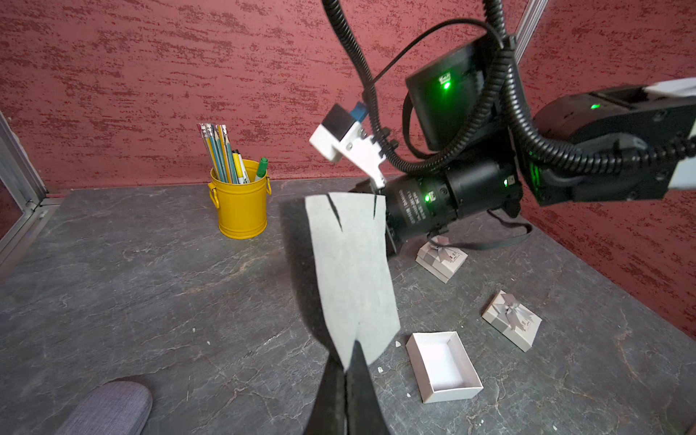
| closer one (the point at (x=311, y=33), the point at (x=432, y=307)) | The point at (x=432, y=307) |
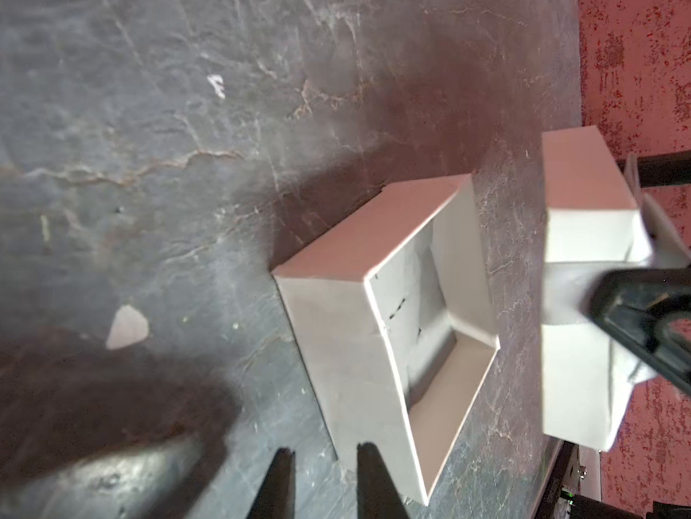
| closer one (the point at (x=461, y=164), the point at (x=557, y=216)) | The point at (x=557, y=216) |
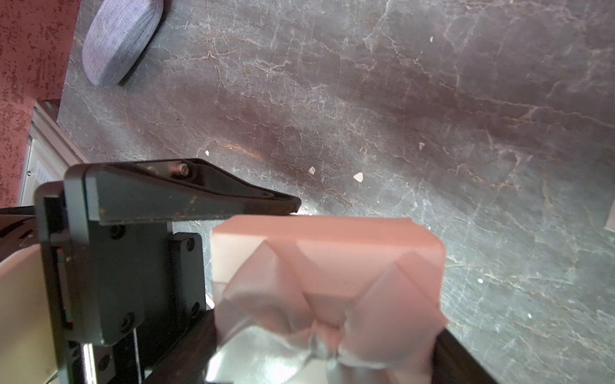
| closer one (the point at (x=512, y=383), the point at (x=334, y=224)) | The point at (x=334, y=224) |
